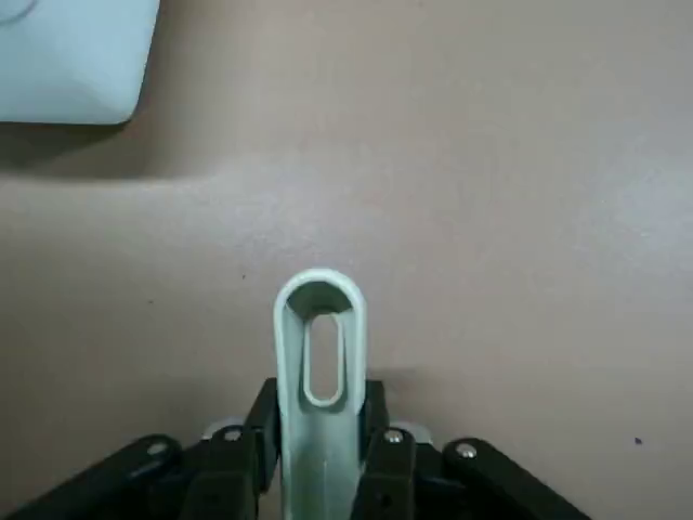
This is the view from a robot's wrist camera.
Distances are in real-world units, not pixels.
How far is point (28, 44) to point (598, 232)?
Answer:
Around 31.5 centimetres
For this image, determine the depth of point (402, 389).
Answer:
Around 23.0 centimetres
Please report the distance between the lens and point (28, 44).
Answer:
Around 20.1 centimetres
How far into the scene is point (169, 273), counting from the camera?
Answer:
Around 25.3 centimetres
Find the distance between point (598, 232) and the camera.
Answer:
Around 24.3 centimetres
For this image, determine the depth of point (446, 403).
Answer:
Around 22.7 centimetres
What's the camera's distance to point (373, 23)?
Answer:
Around 28.5 centimetres
Depth reading at point (131, 315)?
Answer:
Around 24.8 centimetres
